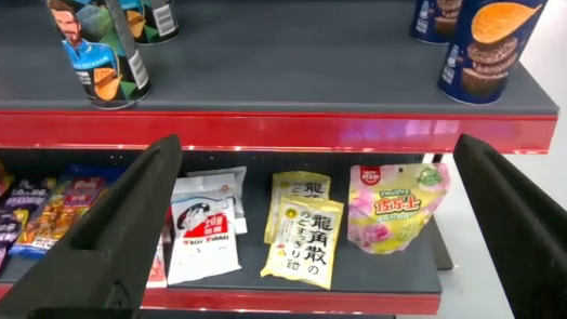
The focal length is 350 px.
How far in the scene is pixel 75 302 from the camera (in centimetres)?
6.8

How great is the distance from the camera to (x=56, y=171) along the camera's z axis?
2.892ft

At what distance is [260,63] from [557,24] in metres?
2.721

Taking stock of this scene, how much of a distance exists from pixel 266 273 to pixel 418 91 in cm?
45.0

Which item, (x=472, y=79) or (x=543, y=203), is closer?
(x=543, y=203)

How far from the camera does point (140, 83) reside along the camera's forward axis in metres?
0.372

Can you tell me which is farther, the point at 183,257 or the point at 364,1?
the point at 183,257

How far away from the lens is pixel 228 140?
1.220 feet

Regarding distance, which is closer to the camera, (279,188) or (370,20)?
(370,20)

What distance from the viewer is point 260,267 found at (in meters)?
0.694

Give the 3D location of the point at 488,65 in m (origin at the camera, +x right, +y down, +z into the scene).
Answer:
(0.191, -0.087, 0.326)

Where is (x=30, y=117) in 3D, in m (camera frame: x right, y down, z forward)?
(-0.266, -0.045, 0.382)

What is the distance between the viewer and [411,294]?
0.654 meters

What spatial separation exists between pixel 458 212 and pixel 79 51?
138.6 centimetres

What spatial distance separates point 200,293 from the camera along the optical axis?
67.6 centimetres

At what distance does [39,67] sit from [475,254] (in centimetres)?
134.2

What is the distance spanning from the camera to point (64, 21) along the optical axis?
30.0cm

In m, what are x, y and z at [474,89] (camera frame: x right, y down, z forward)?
(0.188, -0.069, 0.344)

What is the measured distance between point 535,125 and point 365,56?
0.644ft

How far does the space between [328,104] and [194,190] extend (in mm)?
482

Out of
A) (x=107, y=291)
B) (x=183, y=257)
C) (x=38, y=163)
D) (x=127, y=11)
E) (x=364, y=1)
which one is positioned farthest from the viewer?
(x=38, y=163)

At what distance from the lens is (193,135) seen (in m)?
0.373

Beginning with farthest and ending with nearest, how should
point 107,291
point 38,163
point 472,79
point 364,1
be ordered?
point 38,163 > point 364,1 > point 472,79 > point 107,291
